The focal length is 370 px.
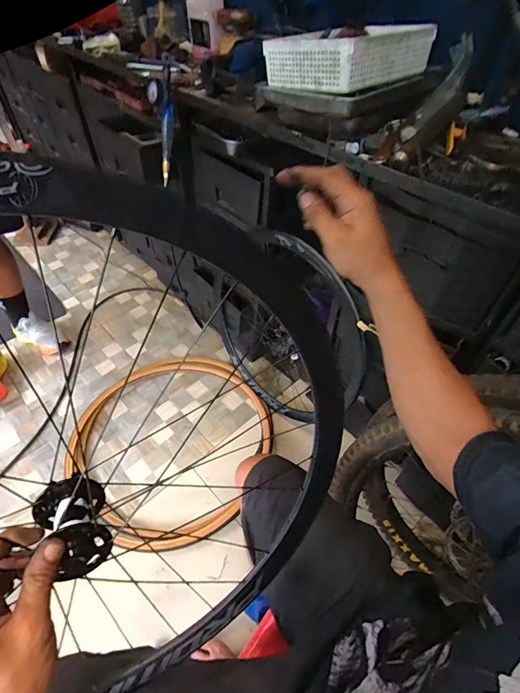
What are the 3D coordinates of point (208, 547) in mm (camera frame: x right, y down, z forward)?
(-146, 571, 1045)

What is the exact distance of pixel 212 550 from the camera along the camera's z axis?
3.419ft

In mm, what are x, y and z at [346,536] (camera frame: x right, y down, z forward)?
(138, 302, 583)

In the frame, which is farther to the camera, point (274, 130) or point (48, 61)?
point (48, 61)

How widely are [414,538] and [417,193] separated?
85.6 cm

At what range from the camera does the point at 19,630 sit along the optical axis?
0.27 m

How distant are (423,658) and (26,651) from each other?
1.245 ft

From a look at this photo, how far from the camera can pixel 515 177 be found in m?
0.65

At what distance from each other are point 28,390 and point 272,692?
128.1cm

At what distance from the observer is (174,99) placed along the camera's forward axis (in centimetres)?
105.9

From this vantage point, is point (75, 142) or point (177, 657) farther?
point (75, 142)

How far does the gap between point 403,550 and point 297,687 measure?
621 mm

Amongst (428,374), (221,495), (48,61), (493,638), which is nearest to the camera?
(493,638)

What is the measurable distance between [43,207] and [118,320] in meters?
1.48

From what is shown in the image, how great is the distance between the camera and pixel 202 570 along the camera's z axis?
1011 millimetres

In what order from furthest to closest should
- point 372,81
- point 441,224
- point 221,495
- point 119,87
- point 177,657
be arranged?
point 119,87 → point 221,495 → point 372,81 → point 441,224 → point 177,657

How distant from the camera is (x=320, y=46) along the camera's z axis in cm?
71.2

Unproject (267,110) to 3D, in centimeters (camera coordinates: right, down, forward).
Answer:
(1.9, -58.1, 90.2)

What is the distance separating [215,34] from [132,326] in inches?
43.86

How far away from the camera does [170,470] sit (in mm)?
1183

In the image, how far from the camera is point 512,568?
0.28m

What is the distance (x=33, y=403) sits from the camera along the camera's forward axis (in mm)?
1348

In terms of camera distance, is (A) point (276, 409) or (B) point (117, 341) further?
(B) point (117, 341)
